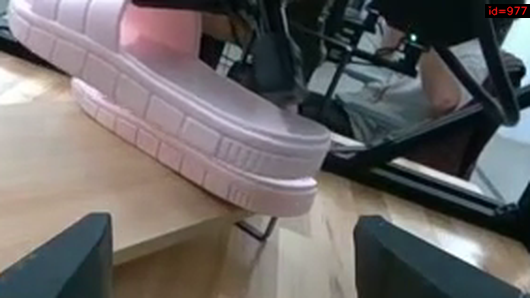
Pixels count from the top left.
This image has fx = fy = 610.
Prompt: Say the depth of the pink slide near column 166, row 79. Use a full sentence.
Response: From the look of it, the pink slide near column 166, row 79 is 40.8 cm from the camera.

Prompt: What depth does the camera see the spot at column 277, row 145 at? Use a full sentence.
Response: Seen from the camera, the spot at column 277, row 145 lies at a depth of 39.3 cm.

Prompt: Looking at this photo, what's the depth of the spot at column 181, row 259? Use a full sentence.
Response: The spot at column 181, row 259 sits 45.7 cm from the camera.

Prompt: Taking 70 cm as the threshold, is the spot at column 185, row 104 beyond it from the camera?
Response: no

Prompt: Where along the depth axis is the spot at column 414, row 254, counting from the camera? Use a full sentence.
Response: From where the picture was taken, the spot at column 414, row 254 is about 9.0 cm away.

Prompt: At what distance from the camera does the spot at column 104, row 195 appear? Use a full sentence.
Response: The range from the camera to the spot at column 104, row 195 is 40.3 cm.

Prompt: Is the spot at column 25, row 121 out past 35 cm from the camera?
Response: yes

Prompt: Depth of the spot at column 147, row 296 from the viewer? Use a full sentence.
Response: The range from the camera to the spot at column 147, row 296 is 39.7 cm.

